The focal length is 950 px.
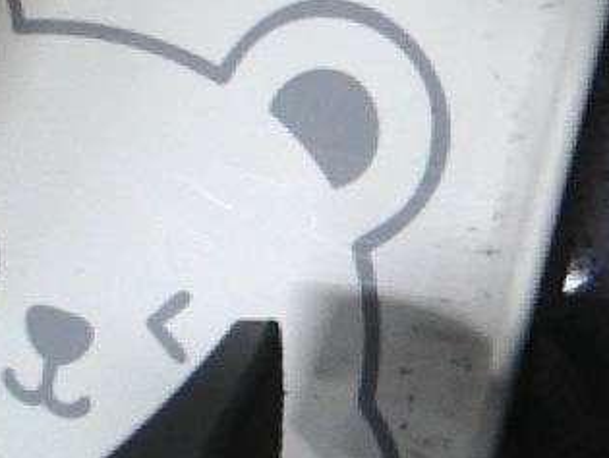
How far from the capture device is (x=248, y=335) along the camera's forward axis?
112 millimetres

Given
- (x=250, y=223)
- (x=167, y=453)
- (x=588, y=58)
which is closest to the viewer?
(x=167, y=453)

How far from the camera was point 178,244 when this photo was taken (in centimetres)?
14.5

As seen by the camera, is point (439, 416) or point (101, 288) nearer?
point (439, 416)

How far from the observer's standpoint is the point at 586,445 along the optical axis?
3.65 inches

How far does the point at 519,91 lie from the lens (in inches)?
4.79

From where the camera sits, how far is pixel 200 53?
5.55 inches

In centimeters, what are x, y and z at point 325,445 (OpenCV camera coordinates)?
(0.3, 3.0, 13.7)

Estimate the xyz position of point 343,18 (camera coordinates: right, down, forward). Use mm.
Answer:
(5, -29, 132)

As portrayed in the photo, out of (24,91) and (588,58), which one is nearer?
(588,58)

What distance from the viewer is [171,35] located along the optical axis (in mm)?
143

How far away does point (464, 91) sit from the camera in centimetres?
12.5

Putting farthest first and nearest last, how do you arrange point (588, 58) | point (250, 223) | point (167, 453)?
point (250, 223)
point (588, 58)
point (167, 453)

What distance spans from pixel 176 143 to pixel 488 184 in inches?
1.87

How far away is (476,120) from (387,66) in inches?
0.58

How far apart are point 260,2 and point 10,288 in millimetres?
61

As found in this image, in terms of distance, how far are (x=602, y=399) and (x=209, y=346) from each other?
0.066m

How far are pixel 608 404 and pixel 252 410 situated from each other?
0.036 m

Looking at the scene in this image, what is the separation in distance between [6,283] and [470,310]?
0.075 meters

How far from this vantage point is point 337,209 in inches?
5.27

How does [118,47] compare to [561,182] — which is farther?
[118,47]

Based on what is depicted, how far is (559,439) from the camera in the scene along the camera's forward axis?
0.339ft

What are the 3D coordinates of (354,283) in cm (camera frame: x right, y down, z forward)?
(0.7, 0.8, 13.4)
